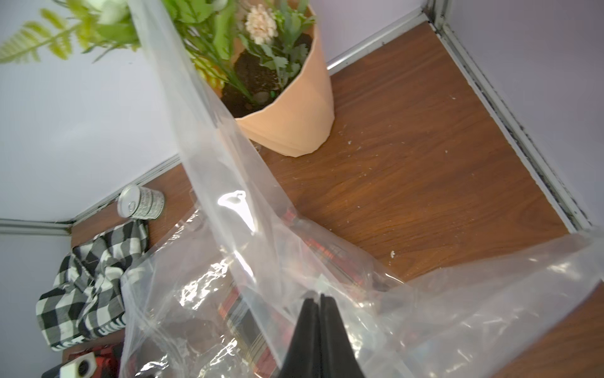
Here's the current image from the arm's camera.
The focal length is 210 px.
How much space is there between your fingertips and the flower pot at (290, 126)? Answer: approximately 28.7 centimeters
